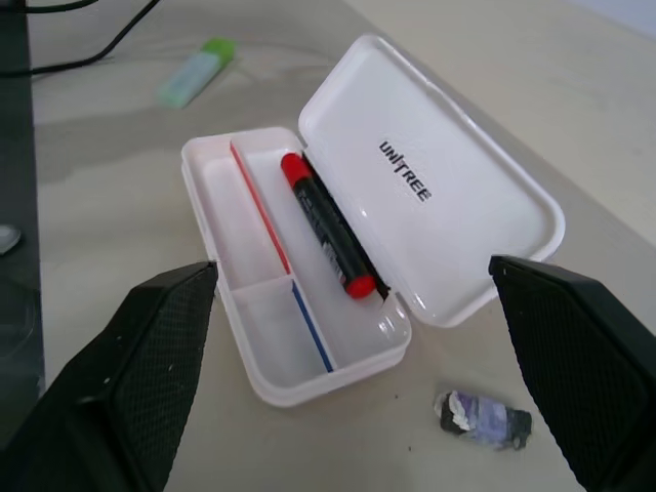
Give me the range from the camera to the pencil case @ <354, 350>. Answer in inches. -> about 8.2 inches
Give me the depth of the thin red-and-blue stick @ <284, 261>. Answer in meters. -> about 0.237 meters
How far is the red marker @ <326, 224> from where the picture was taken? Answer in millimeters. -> about 240 millimeters
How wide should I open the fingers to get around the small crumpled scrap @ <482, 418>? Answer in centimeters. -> about 2.1 centimeters
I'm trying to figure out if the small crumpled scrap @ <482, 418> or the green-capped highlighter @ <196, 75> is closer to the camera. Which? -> the small crumpled scrap
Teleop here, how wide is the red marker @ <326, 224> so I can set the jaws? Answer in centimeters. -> about 1.6 centimeters
